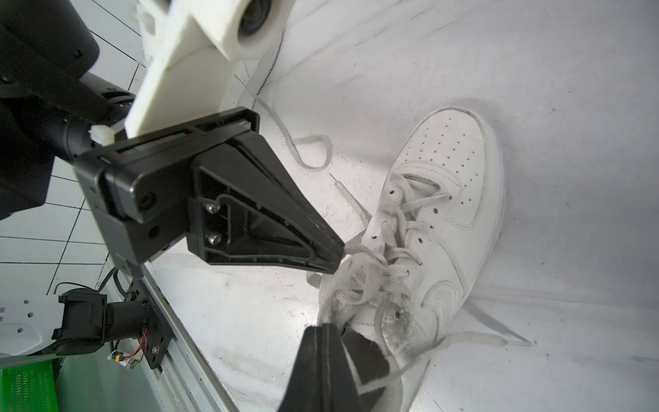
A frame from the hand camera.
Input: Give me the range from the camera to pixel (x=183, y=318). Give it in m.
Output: Approx. 0.408 m.
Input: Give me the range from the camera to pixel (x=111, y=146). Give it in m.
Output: Approx. 0.092 m.
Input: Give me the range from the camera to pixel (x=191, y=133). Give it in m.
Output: Approx. 0.111 m.
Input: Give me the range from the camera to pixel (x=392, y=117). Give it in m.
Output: Approx. 0.281 m.
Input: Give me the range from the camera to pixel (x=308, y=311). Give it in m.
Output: Approx. 0.284 m.
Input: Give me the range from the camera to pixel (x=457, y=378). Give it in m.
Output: Approx. 0.195 m.
